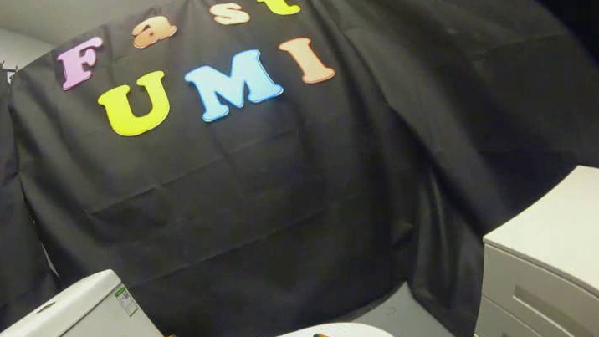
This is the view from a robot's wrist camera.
**is the white ceramic cistern at (75, 332) behind the point at (354, 191) depth-wise
(Y/N)**
N

**Is the point at (364, 249) in front of the point at (128, 123), as seen from the camera? (Y/N)**
N

**I'd like the distance from the camera to the point at (32, 247).**
0.664 m

**What's the distance to the point at (309, 127) from the camera position?**
1.187 m

**How far back from the lens is the point at (324, 268)?**
1.158 m

**distance from camera to the point at (141, 260)?**
0.922 m

